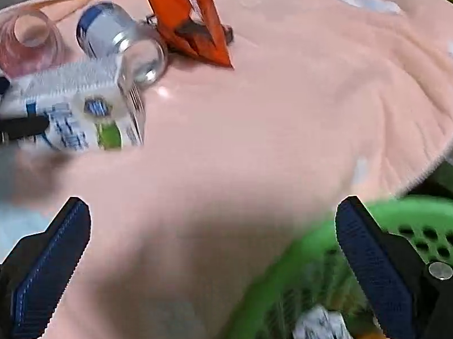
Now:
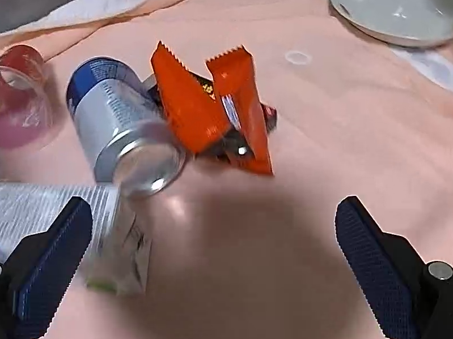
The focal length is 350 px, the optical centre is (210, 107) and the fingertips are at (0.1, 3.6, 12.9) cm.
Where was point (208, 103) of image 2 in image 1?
out of view
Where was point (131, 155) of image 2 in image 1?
[130, 52]
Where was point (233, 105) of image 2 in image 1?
[196, 3]
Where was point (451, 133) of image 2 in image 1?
[372, 36]
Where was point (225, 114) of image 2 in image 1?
[191, 6]
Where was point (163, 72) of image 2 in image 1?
out of view
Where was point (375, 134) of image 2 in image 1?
[310, 41]
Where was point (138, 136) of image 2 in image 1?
[135, 35]
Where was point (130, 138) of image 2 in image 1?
[129, 36]
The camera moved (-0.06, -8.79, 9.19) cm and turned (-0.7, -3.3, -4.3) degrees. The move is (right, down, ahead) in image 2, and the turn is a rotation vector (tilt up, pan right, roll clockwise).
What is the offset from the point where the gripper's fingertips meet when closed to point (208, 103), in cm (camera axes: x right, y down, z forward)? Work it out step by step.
Same point in image 1: out of view, so can't triangulate
Depth ~ 17.6 cm
Right of the camera = (x - centre x) * depth / focal length = (208 - 210) * 17.6 / 350 = -0.1 cm
Down from the camera = (y - centre y) * depth / focal length = (103 - 107) * 17.6 / 350 = -0.2 cm
Offset = (right, down, depth) - fingertips = (-0.1, -0.2, 17.6) - (0.1, 3.6, 12.9) = (-0.2, -3.8, 4.7) cm
Between the fingers? no
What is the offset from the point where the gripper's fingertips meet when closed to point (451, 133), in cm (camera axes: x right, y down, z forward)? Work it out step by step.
Same point in image 1: (372, 36)
Lens distortion: too large to triangulate
Depth ~ 23.2 cm
Right of the camera ~ 19.4 cm
Down from the camera ~ 2.1 cm
Offset = (right, down, depth) - fingertips = (19.4, 2.1, 23.2) - (0.1, 3.6, 12.9) = (19.3, -1.5, 10.3) cm
Between the fingers? no
